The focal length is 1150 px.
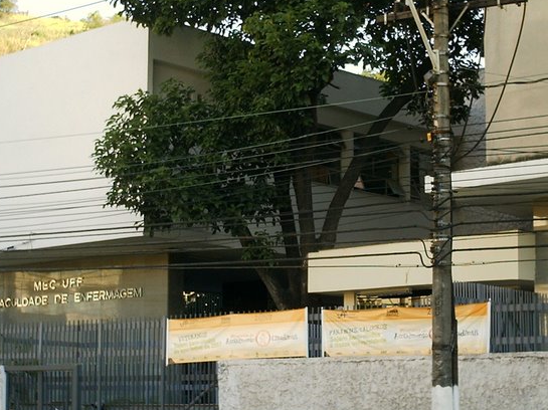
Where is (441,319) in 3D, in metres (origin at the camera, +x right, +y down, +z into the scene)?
(2.26, 1.54, 15.36)

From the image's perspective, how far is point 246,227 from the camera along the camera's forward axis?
2784 centimetres

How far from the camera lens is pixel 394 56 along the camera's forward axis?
2767cm

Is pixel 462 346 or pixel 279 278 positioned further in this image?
pixel 279 278

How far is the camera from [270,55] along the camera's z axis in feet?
86.3

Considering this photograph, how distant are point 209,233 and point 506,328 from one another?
14.2 m

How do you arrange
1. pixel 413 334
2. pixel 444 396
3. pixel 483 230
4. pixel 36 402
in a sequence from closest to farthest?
pixel 444 396 < pixel 413 334 < pixel 36 402 < pixel 483 230

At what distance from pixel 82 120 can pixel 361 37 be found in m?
8.40

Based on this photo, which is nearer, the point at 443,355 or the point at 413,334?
the point at 443,355

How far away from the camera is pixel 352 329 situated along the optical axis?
18611mm

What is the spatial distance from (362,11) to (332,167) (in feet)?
23.7

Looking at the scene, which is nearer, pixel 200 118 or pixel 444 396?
pixel 444 396

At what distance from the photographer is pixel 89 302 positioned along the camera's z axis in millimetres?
33936

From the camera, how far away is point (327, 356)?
18.8m

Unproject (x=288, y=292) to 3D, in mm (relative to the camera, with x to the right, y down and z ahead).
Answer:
(375, 2331, 30412)

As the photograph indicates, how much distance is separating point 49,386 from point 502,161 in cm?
1022

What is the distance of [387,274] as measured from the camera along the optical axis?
2705cm

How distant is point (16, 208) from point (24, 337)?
10.1 meters

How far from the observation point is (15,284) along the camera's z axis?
3600cm

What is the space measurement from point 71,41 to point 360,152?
843 cm

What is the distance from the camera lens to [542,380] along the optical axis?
16.3m

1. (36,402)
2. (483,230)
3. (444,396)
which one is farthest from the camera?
(483,230)

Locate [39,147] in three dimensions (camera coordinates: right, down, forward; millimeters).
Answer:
(-6431, -1586, 32043)
